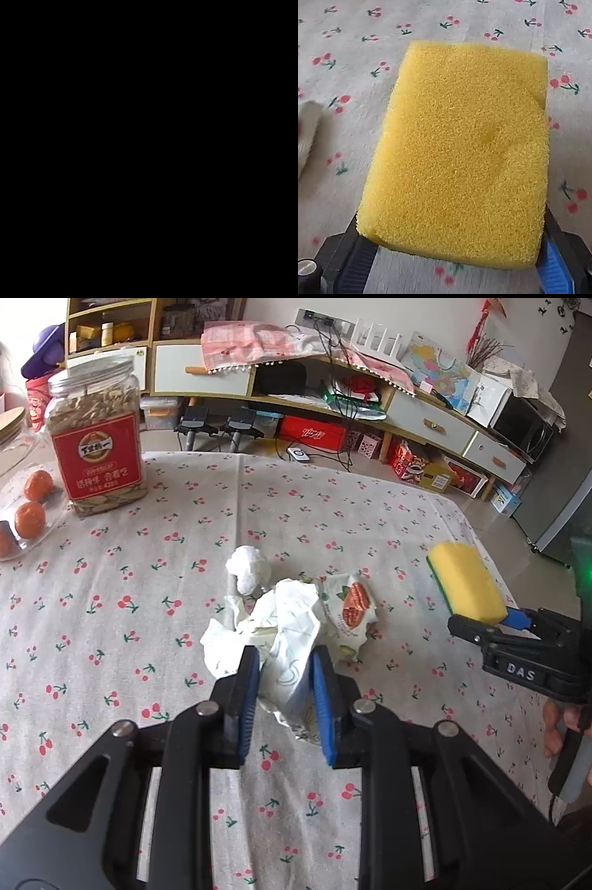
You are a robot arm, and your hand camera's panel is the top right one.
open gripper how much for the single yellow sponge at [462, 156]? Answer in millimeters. roughly 57 millimetres
